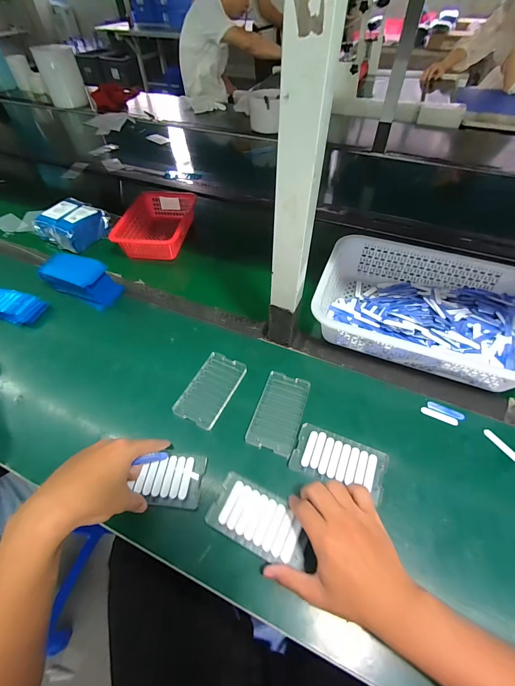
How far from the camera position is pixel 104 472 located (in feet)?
1.031

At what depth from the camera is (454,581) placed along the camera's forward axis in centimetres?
33.9

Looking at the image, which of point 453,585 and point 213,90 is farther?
point 213,90

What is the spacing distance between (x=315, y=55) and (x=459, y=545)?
0.527 meters

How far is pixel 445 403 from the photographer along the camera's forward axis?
0.468 m

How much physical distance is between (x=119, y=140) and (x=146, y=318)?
1.175 m

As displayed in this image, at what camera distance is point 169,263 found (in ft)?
2.413

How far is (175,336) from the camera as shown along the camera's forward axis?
55.9 centimetres

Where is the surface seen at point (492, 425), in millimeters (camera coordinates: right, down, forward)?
(351, 123, 447)

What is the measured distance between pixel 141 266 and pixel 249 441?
1.630ft

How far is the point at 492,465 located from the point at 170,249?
70.3 cm

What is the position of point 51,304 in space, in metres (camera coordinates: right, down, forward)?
(-0.425, -0.080, 0.618)

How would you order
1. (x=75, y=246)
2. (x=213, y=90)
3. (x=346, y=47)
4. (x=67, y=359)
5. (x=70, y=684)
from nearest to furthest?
(x=67, y=359) → (x=75, y=246) → (x=70, y=684) → (x=346, y=47) → (x=213, y=90)

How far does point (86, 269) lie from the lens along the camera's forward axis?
0.600 m

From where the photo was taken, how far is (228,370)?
497mm

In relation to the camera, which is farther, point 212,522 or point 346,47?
point 346,47

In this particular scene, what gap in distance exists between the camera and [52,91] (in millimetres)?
1421

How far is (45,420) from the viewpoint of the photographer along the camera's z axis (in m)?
0.461

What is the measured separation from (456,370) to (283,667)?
1.626ft

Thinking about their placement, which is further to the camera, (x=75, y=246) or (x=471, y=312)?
(x=75, y=246)

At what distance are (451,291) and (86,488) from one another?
2.229ft

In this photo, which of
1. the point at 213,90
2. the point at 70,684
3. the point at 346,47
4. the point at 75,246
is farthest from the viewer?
the point at 213,90

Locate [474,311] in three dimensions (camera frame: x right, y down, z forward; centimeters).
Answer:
(39.9, -5.9, 55.2)
